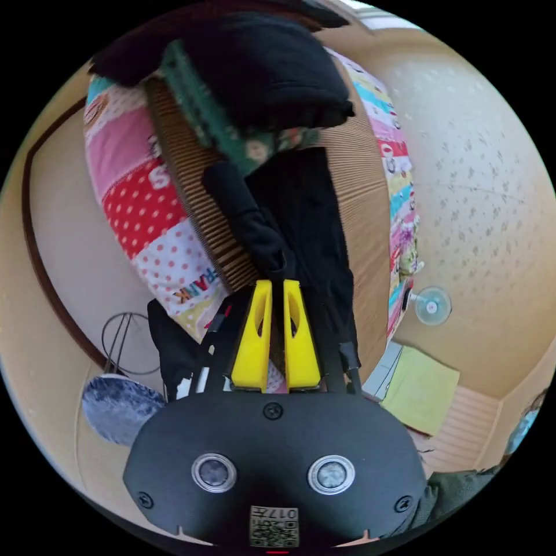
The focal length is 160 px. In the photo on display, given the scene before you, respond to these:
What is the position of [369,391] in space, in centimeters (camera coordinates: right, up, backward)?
(101.6, -124.0, -147.0)

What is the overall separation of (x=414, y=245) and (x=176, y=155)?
1184mm

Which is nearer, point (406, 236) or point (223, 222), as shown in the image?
point (223, 222)

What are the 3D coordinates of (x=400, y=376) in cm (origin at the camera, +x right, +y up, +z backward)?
(140.6, -109.1, -142.2)

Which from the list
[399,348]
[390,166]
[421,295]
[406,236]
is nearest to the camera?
[390,166]

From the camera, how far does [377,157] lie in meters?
0.466

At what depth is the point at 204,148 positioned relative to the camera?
0.173 metres

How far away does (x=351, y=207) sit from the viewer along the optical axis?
1.383 ft

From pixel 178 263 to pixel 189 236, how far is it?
4.0 centimetres

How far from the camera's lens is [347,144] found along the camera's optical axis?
1.154 feet

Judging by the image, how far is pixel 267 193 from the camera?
25.1 cm

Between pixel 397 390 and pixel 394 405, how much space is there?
0.187 meters

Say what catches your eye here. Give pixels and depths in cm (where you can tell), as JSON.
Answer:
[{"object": "green patterned cloth", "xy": [231, 133]}, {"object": "fan", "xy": [432, 306]}, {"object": "pants", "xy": [307, 231], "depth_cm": 30.6}]

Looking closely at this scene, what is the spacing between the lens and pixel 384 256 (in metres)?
0.674

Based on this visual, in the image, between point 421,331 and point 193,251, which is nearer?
point 193,251

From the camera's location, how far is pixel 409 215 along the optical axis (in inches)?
33.05

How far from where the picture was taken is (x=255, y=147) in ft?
0.516

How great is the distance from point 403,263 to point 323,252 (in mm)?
838
